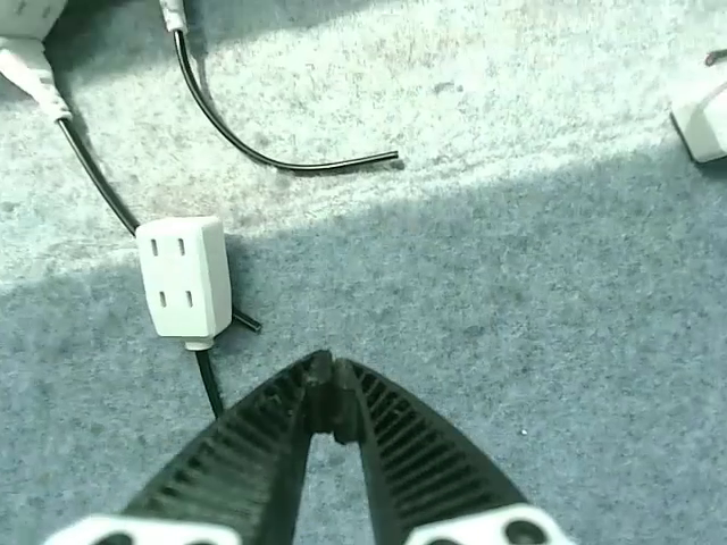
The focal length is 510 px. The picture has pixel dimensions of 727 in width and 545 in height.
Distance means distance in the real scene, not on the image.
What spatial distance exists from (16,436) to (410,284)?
0.639 feet

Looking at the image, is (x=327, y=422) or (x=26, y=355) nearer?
(x=327, y=422)

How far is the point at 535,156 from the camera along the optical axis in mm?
223

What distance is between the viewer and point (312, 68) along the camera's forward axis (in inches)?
9.05

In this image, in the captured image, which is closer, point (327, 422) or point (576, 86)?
point (327, 422)

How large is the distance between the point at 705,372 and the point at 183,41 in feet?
0.883

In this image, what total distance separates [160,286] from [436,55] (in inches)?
6.14

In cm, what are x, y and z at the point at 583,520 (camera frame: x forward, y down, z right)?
(22.1, 10.6, 8.9)

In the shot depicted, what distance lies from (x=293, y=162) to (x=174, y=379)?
0.112m

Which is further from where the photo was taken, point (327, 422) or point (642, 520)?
point (642, 520)

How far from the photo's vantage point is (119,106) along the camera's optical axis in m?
0.235

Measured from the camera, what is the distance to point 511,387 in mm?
223

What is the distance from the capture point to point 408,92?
227mm

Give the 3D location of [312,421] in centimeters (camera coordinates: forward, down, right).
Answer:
(10.7, 3.1, -1.3)

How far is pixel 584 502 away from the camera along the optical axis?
22.1 cm

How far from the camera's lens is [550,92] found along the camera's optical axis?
0.733ft

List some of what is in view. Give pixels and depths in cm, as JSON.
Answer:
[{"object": "white socket block", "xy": [184, 278], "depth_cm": 21.5}]

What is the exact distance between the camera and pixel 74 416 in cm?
23.5
